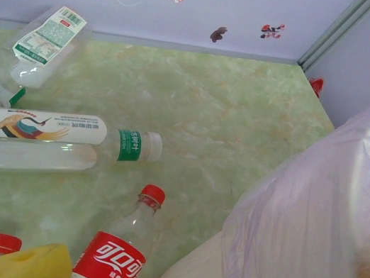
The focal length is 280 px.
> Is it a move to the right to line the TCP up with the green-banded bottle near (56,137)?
Nope.
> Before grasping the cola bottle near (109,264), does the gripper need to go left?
Yep.
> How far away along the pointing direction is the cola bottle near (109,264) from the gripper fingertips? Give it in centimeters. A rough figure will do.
11
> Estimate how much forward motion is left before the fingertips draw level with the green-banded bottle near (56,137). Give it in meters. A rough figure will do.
0.20
